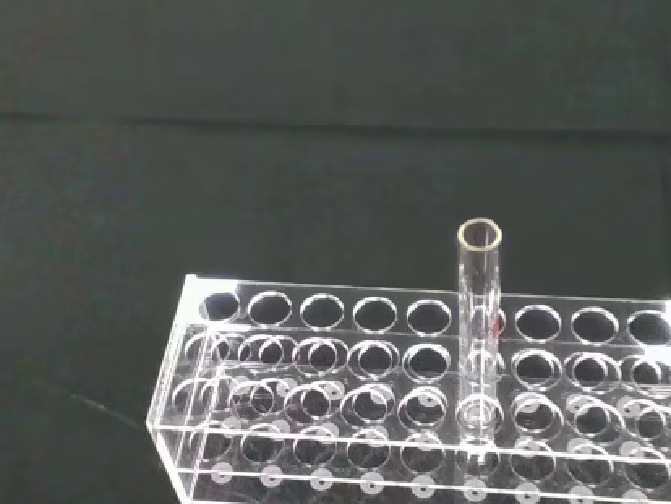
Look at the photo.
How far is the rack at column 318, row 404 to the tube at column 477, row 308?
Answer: roughly 91 millimeters
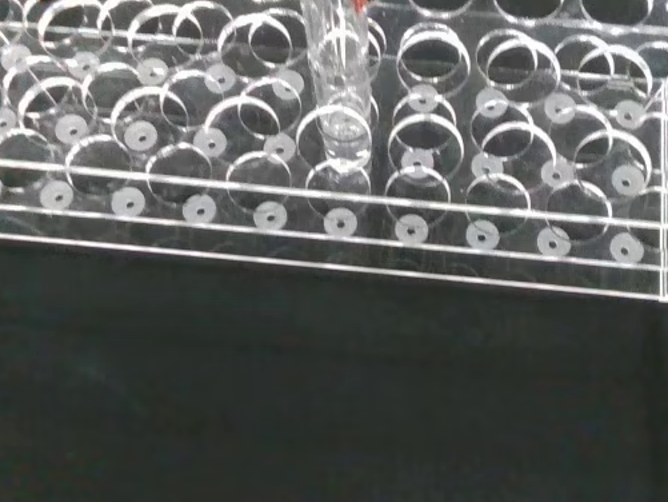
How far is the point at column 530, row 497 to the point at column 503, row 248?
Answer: roughly 80 millimeters
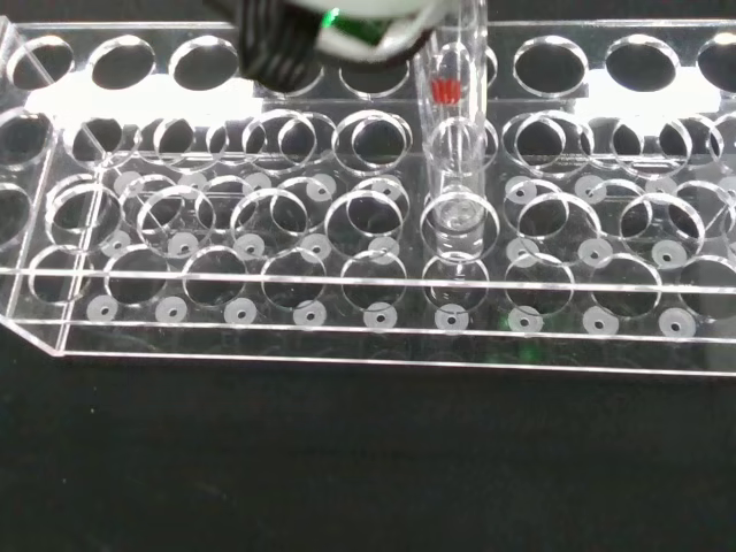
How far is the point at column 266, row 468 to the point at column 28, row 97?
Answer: roughly 130 millimeters
